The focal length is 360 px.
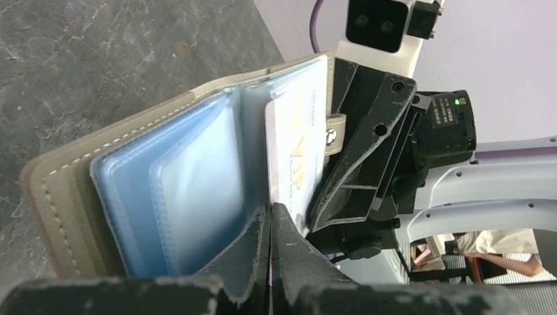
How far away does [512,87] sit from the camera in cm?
64.4

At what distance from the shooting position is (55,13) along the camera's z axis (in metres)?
0.296

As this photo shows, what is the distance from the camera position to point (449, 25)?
24.05 inches

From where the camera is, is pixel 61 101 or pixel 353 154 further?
pixel 61 101

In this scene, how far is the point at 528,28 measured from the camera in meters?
0.585

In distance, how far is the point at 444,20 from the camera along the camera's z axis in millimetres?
610

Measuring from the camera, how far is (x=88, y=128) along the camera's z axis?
0.969 feet

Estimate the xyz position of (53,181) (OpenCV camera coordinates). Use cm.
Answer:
(-5.2, 0.6, 8.3)

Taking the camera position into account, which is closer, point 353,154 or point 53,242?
point 53,242

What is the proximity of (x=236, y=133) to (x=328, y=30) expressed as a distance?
0.582 metres

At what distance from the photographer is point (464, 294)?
1.28 inches

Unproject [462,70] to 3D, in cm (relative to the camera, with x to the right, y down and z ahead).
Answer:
(32.7, -15.5, 64.8)

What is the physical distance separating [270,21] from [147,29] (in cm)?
33.8

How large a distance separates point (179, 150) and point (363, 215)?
0.175m

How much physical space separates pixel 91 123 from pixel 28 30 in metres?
0.081

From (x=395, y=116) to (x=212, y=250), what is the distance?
0.512ft

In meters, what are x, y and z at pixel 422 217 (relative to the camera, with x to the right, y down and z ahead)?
(0.176, 0.073, 0.443)

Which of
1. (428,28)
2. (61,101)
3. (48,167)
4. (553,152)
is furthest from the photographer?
(553,152)

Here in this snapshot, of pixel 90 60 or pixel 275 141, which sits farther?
pixel 90 60

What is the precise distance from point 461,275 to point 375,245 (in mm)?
3315

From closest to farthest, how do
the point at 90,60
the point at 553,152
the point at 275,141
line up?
the point at 275,141, the point at 90,60, the point at 553,152

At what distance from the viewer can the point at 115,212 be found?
0.293 ft

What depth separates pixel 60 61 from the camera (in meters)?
0.289
